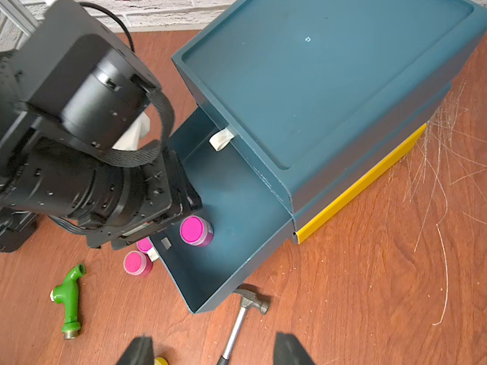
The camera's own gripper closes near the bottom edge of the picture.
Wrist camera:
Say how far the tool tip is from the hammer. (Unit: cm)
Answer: 32.5
